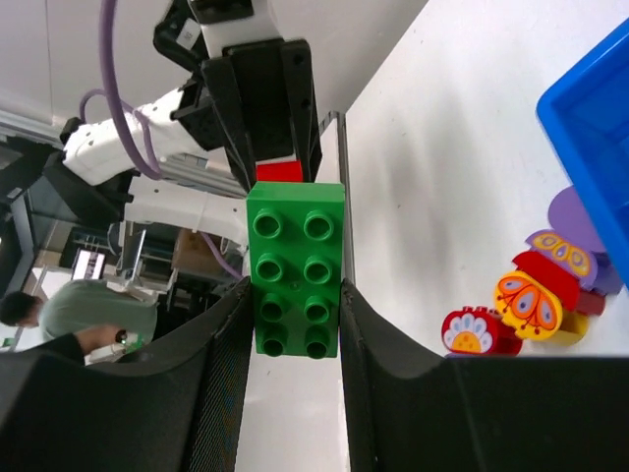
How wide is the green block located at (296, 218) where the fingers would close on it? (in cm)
Approx. 3.0 centimeters
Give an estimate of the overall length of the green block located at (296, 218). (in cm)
Approx. 6.3 centimeters
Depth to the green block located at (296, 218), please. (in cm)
Approx. 12.1 centimeters
